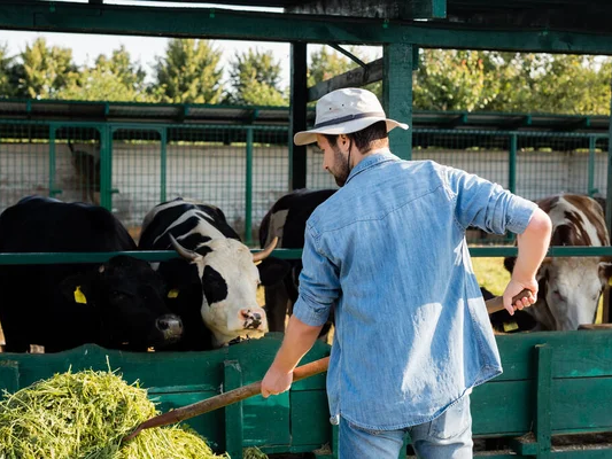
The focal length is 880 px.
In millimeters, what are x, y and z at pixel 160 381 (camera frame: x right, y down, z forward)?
(-790, 825, 4782)

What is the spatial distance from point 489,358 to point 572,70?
33.5 meters

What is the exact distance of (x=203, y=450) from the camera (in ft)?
14.7

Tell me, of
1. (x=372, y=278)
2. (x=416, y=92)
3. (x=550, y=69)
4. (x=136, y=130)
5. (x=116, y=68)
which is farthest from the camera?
(x=116, y=68)

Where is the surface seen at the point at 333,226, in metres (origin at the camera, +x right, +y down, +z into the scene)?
(0.10, -0.01, 3.10)

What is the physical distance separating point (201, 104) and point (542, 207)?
35.1 feet

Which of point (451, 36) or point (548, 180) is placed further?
point (548, 180)

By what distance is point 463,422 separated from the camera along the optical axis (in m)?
3.20

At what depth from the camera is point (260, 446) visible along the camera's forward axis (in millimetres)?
4863

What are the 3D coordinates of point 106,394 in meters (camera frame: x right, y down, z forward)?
(-0.93, 0.77, 4.12)

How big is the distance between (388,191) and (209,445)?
2.27 metres

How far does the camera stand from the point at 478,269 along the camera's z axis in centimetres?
1583

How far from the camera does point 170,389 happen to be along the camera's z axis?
4786 mm

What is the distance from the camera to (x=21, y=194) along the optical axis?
1822cm

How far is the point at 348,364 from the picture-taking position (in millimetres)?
3166

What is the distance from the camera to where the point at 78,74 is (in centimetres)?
4626

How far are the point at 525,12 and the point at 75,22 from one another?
13.4ft

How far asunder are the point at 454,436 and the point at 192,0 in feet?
13.9

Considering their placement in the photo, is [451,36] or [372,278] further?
[451,36]

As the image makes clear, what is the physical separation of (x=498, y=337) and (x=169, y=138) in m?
15.8

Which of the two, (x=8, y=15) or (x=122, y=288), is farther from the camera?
(x=122, y=288)

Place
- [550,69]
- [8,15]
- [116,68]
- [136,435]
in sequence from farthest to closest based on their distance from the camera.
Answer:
[116,68], [550,69], [8,15], [136,435]

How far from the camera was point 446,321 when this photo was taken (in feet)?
10.3
